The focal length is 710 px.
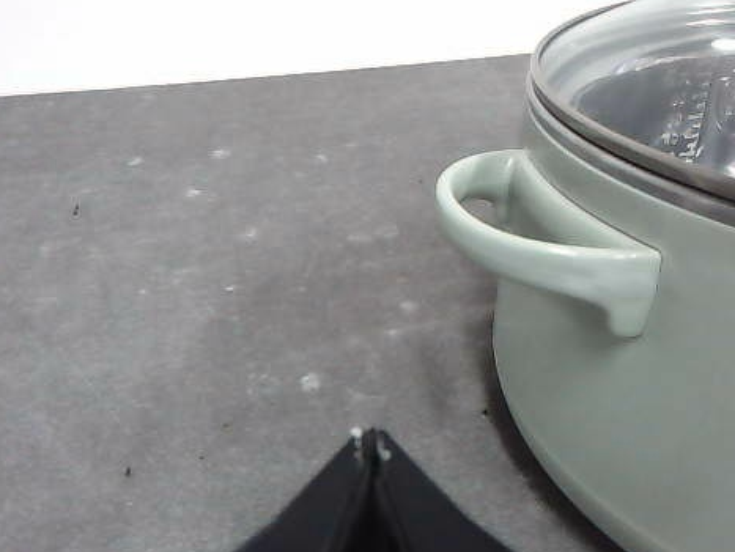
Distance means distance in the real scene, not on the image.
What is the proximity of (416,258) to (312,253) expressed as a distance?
6.0 cm

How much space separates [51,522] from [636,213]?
0.736 ft

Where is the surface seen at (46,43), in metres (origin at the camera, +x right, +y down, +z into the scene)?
(-0.296, -0.215, 0.676)

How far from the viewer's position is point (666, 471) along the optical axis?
0.19 metres

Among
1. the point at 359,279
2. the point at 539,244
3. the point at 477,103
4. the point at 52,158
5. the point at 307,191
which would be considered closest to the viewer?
the point at 539,244

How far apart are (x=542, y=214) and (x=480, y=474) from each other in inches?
4.56

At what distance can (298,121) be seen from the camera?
0.60 metres

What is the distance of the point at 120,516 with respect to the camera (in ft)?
0.85

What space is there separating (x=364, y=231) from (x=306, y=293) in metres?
0.07

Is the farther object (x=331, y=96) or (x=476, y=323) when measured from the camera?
(x=331, y=96)

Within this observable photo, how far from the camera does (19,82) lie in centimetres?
68.8

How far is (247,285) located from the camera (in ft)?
1.27

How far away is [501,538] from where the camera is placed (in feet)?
0.80

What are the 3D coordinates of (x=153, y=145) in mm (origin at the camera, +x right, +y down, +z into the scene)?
(-168, -102, 569)

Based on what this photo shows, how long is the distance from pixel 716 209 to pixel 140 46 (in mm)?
644

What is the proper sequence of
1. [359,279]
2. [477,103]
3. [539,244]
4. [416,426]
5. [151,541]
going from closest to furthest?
[539,244] < [151,541] < [416,426] < [359,279] < [477,103]

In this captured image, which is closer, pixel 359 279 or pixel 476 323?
pixel 476 323

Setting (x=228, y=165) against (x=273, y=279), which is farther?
(x=228, y=165)

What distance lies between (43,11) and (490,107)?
0.41 meters

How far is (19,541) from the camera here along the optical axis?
0.823ft

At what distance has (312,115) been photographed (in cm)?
61.0

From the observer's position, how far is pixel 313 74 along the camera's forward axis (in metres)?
0.70

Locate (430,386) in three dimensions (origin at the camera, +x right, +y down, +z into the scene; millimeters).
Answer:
(28, 49, 312)
